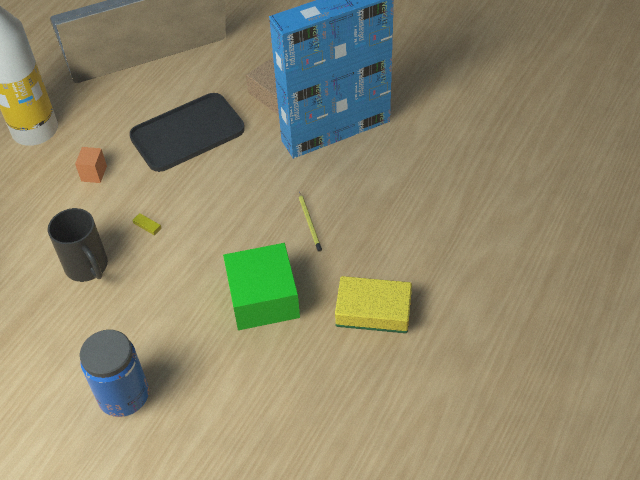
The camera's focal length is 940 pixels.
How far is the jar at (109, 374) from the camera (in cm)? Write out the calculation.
Physical size ~ 7.5 cm
Edge pixels: (88, 382), (139, 363)
Size in the image = sqrt((139 - 88)**2 + (382 - 363)**2) = 54 px
Distance from the camera = focal length * physical size / size in the image = 940 * 7.5 / 54 = 130.6 cm
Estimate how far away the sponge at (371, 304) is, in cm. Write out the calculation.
Physical size ~ 11.2 cm
Edge pixels: (337, 301), (409, 308)
Size in the image = sqrt((409 - 337)**2 + (308 - 301)**2) = 72 px
Distance from the camera = focal length * physical size / size in the image = 940 * 11.2 / 72 = 146.2 cm
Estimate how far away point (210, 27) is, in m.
1.861
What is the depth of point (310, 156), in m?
1.713
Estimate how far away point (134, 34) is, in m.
1.782
